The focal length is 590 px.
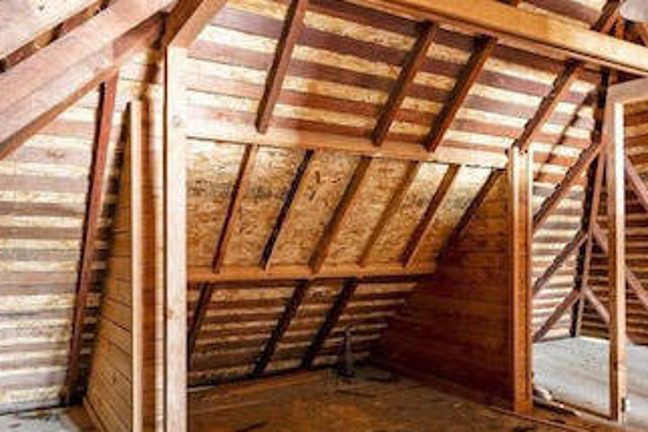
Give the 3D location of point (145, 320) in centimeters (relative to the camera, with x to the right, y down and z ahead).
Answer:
(-93, 58, 341)

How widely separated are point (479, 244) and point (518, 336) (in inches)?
35.6

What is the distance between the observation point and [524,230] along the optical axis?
4679 millimetres

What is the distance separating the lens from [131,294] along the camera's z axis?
3.41 m

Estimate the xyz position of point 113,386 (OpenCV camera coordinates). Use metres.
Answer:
(-1.34, 1.14, 4.15)

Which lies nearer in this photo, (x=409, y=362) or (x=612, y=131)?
(x=612, y=131)

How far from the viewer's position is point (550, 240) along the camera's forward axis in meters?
5.99

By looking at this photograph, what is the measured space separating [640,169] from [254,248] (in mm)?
3449

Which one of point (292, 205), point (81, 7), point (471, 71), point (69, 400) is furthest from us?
point (69, 400)

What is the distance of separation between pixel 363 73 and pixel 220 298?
2.43 metres

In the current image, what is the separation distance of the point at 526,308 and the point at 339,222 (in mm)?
1710

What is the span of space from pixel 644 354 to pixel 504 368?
3018 mm

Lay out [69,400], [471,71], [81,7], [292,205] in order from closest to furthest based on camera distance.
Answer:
[81,7] → [471,71] → [292,205] → [69,400]

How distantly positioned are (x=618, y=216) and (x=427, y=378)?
2559 millimetres

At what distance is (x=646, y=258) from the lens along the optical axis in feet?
18.8

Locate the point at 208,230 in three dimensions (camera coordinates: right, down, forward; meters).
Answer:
(-0.80, 0.12, 4.51)

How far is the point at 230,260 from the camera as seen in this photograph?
4808mm

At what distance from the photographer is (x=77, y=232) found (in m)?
4.24

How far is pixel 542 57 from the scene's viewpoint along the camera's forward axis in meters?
3.96

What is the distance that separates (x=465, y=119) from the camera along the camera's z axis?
4.21 meters

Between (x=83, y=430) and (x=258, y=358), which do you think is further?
(x=258, y=358)

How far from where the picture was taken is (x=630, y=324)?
6826 mm

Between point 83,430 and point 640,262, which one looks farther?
point 640,262
